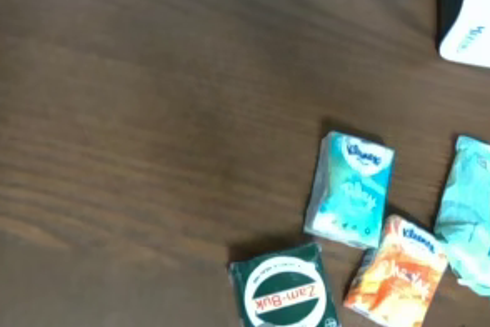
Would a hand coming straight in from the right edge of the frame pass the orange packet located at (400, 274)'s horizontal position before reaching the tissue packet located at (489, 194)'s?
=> no
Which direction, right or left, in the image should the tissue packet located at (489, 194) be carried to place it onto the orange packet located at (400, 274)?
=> left
